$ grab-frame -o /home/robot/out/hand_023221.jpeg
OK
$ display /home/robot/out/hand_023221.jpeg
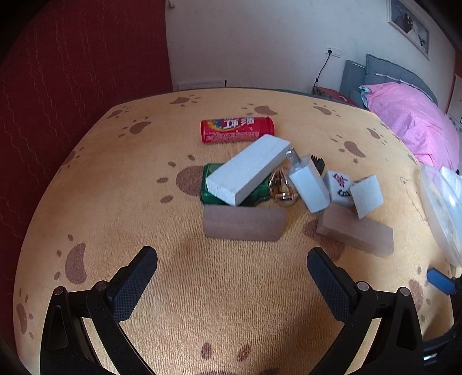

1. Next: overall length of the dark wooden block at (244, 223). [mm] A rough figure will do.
The real-world length of the dark wooden block at (244, 223) comes to approximately 60 mm.
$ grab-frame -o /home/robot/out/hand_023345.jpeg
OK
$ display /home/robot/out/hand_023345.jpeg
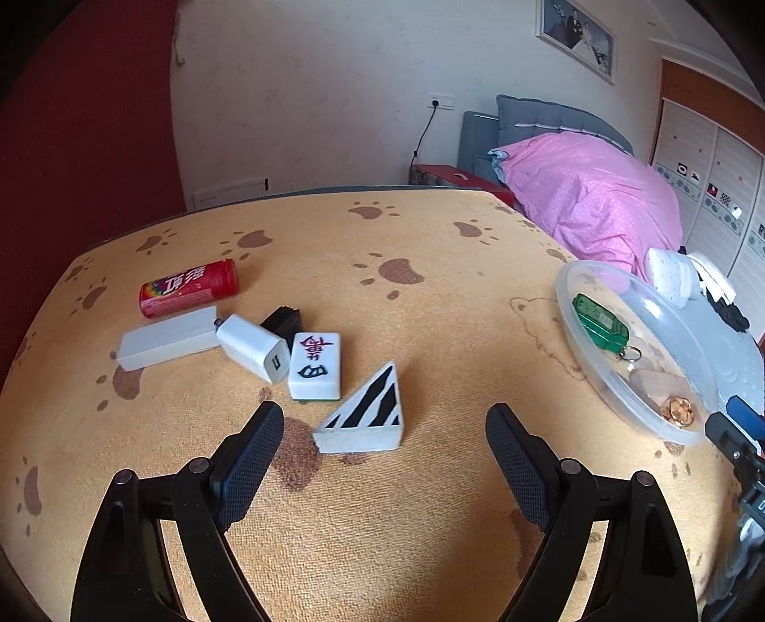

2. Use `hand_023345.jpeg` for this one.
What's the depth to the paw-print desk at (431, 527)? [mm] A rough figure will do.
The camera is separated from the paw-print desk at (431, 527) by 119 mm.
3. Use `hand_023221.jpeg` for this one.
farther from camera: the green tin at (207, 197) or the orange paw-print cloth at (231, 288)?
When the green tin at (207, 197) and the orange paw-print cloth at (231, 288) are compared by camera distance, the farther is the green tin.
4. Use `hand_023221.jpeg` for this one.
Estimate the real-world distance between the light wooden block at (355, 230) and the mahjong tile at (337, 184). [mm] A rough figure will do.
Between the light wooden block at (355, 230) and the mahjong tile at (337, 184), the distance is 50 mm.
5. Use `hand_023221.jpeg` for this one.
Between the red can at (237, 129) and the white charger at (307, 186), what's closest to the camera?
In the depth comparison of the red can at (237, 129) and the white charger at (307, 186), the closer one is the white charger.
